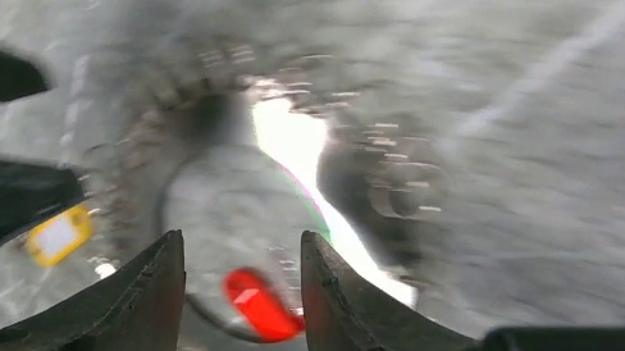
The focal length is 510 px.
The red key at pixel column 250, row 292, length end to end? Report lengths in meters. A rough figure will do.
About 0.04 meters

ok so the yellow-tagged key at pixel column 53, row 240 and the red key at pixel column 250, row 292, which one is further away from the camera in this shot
The yellow-tagged key

